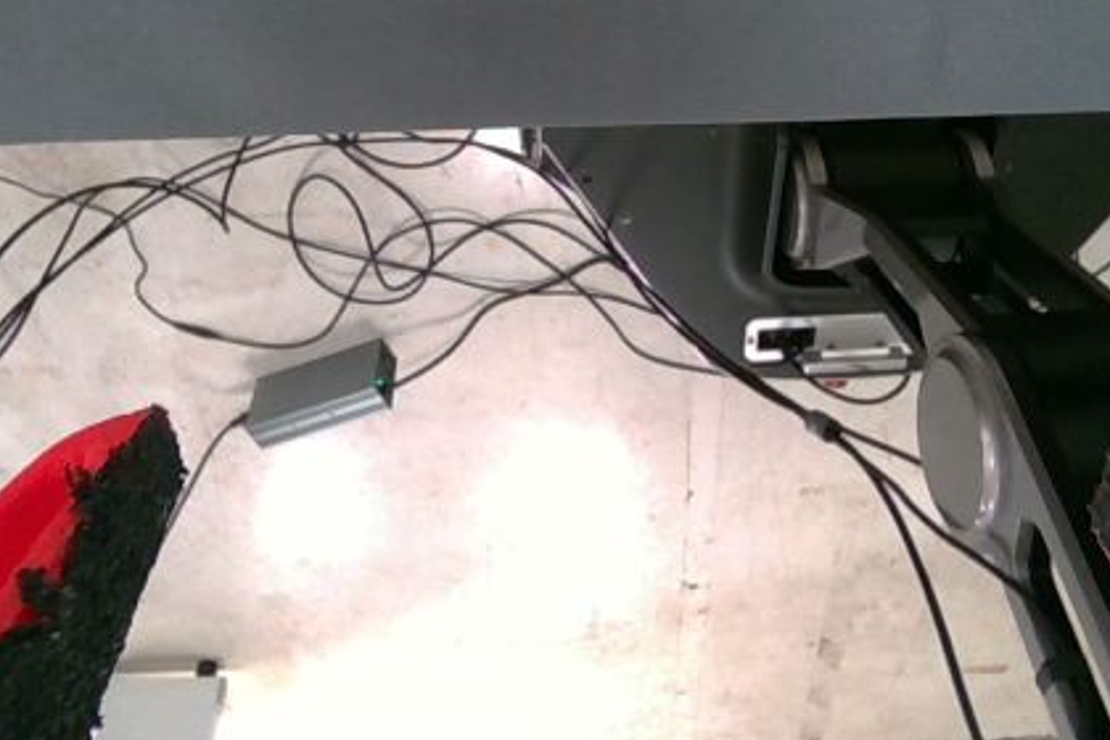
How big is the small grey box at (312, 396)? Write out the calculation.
Actual span ≈ 22.4 cm
Edge pixels: (246, 419), (394, 369)
Apparent span = √((394 - 246)² + (419 - 369)²) = 156 px
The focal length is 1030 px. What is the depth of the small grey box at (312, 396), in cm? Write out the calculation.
Distance = focal length × actual span / apparent span = 1030 × 22.4 / 156 = 147.9 cm
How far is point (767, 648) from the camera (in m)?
1.97
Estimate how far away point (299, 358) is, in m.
1.48
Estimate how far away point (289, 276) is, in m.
1.40
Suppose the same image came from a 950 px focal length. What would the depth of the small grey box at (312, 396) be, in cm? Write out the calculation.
Distance = focal length × actual span / apparent span = 950 × 22.4 / 156 = 136.4 cm
